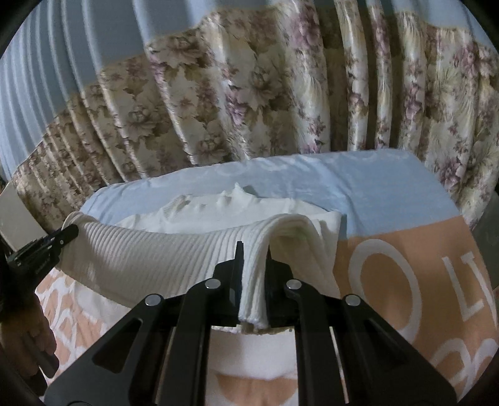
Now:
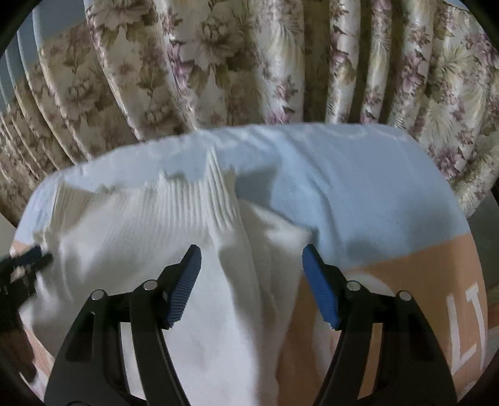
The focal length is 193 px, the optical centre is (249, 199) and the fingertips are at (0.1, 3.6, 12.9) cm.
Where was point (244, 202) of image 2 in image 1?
[298, 201]
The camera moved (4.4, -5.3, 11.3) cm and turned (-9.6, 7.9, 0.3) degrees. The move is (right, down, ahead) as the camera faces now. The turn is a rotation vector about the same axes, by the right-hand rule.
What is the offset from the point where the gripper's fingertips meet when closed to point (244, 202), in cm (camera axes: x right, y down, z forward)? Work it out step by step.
Match in image 1: (298, 201)
Lens distortion: small
Corrected for the turn = (298, 201) rotated by (9.6, -7.9, -0.3) degrees = (271, 169)
Shift in y = 169 − 202 = -33 px
Pixels from centre = 169 − 199 = -30 px
Depth = (focal length × move down − pixels from centre × move ahead) ÷ shift = (193 × (-5.3) − (-30) × 11.3) ÷ (-33) = (-1022.9 − (-339)) ÷ (-33) = -683.9 ÷ (-33) = 20.7 cm
Right of the camera = (x − centre x) × depth ÷ focal length = (244 − 249) × 20.7 ÷ 193 = -0.5 cm
Down from the camera = (y − centre y) × depth ÷ focal length = (202 − 199) × 20.7 ÷ 193 = 0.3 cm
Offset = (right, down, depth) − fingertips = (-0.5, 0.3, 20.7) − (0.1, 3.6, 12.9) = (-0.6, -3.3, 7.8) cm
Between the fingers? no
